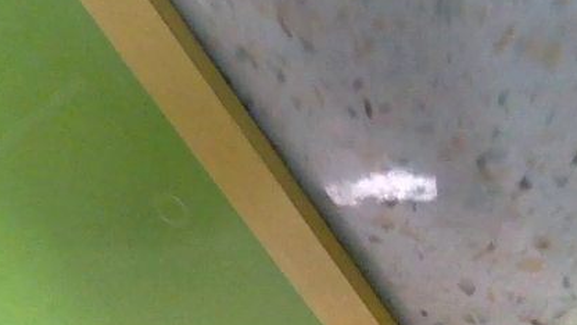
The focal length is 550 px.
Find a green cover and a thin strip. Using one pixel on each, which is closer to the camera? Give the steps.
Green cover: pixel (47, 246), depth ≈ 11.6 cm
Thin strip: pixel (255, 192), depth ≈ 9.3 cm
Depths: 9.3 < 11.6
Answer: thin strip
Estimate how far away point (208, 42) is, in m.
0.087
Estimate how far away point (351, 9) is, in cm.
7.8
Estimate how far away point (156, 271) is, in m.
0.110
